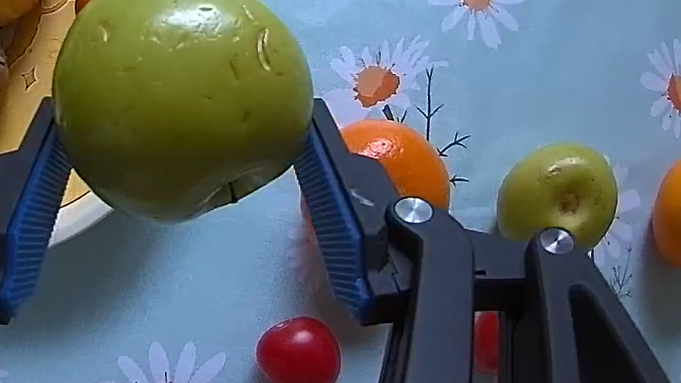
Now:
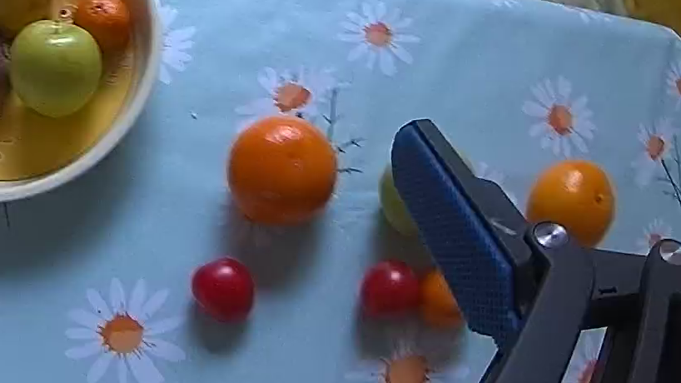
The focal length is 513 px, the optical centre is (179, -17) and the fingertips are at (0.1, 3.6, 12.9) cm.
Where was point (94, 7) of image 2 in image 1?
out of view
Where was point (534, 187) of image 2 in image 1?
[663, 185]
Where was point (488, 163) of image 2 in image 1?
[610, 155]
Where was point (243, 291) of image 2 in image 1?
[326, 359]
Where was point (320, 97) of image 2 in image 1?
[411, 83]
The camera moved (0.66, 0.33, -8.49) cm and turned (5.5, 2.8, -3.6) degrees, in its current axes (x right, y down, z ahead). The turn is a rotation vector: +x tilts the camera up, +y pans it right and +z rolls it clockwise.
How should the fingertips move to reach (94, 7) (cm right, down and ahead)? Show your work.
In image 1: out of view, so can't triangulate
Estimated depth ≈ 30.6 cm
Right of the camera = (x - centre x) × depth / focal length = (94 - 179) × 30.6 / 513 = -5.1 cm
Down from the camera = (y - centre y) × depth / focal length = (7 - (-17)) × 30.6 / 513 = 1.4 cm
From the fingertips = (right, down, depth) - fingertips = (-5.1, 1.4, 30.6) - (0.1, 3.6, 12.9) = (-5.2, -2.2, 17.7) cm
Is that point where the fingertips would close? no
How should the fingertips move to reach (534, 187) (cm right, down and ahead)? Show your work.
In image 1: (663, 185)
Lens distortion: too large to triangulate
Estimated depth ≈ 22.3 cm
Right of the camera ≈ 20.3 cm
Down from the camera ≈ 11.6 cm
From the fingertips = (right, down, depth) - fingertips = (20.3, 11.6, 22.3) - (0.1, 3.6, 12.9) = (20.2, 8.0, 9.4) cm
Is that point where the fingertips would close? no
